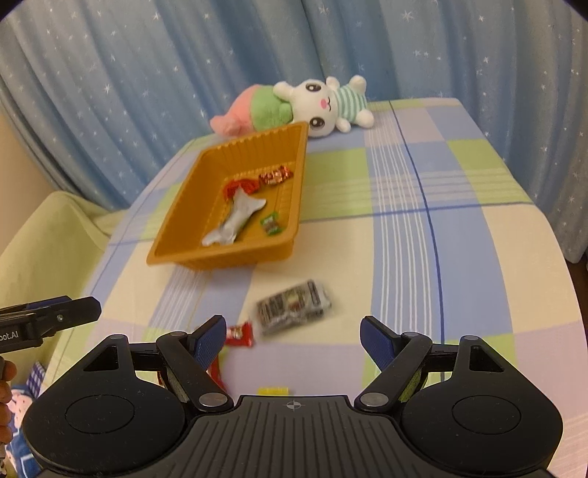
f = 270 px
Q1. What depth does the camera see the red candy located at (240, 334) at (centimetres)?
A1. around 27.9 cm

Q2. What depth does the camera see the white bunny plush located at (326, 104) at (centimetres)?
A2. around 46.9 cm

Q3. What depth does the camera see the silver wrapper located at (235, 223) at (centimetres)?
A3. around 38.6 cm

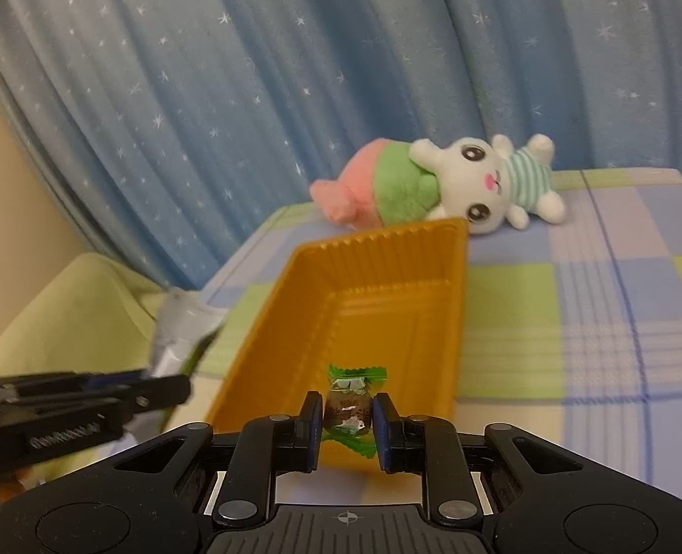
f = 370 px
Q4. What depth does the camera see the small green-wrapped candy located at (351, 405) at (centimetres)?
A4. around 13.6 cm

Q5. What depth does the camera see the yellow-green cushion located at (72, 316) at (centimetres)?
A5. around 106.4 cm

Q6. What depth does the camera see the point at (537, 311) at (centimetres)?
A6. around 32.8 cm

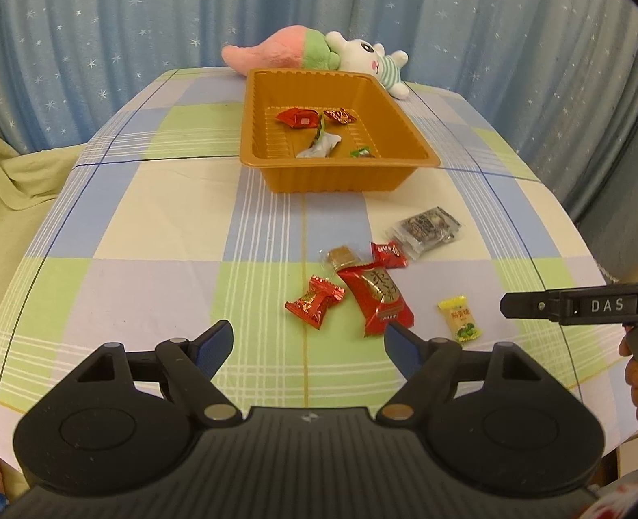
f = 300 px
Q7. What depth does the camera see the tray located at (338, 173) at (centimetres)?
A7. around 31.5 cm

Q8. What depth does the camera see the checked bench located at (155, 246) at (centimetres)?
A8. around 27.4 cm

Q9. What depth does the camera see the small red candy located at (315, 303) at (centimetres)?
A9. around 23.9 cm

